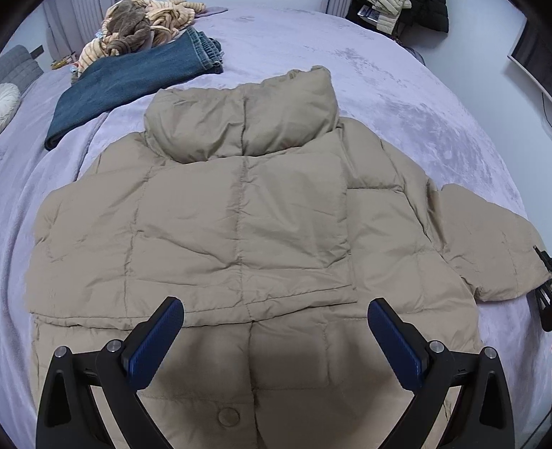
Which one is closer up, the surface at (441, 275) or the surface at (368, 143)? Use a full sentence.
Weighing the surface at (441, 275) against the surface at (368, 143) for camera distance, the nearer is the surface at (441, 275).
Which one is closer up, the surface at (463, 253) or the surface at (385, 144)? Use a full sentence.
Weighing the surface at (463, 253) against the surface at (385, 144) for camera distance, the nearer is the surface at (463, 253).
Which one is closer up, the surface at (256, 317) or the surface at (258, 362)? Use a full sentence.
Weighing the surface at (256, 317) against the surface at (258, 362) for camera distance, the nearer is the surface at (258, 362).
